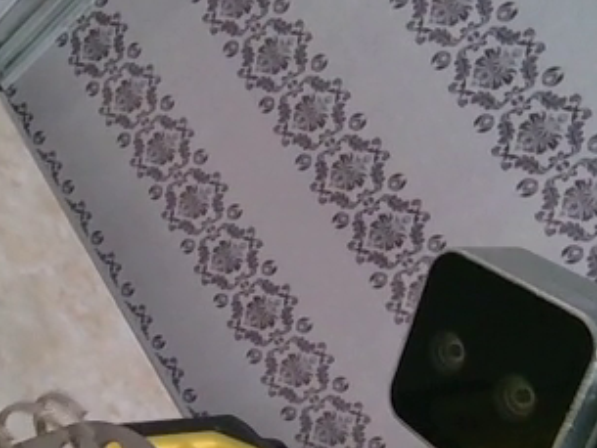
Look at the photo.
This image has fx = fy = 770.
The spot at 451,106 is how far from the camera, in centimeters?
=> Roughly 63.9 cm
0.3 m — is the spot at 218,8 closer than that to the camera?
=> No
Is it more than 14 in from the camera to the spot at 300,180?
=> Yes
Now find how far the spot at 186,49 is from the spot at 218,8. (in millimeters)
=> Roughly 45 mm
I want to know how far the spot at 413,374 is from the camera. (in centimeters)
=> Roughly 17.0 cm
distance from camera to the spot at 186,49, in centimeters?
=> Roughly 70.8 cm
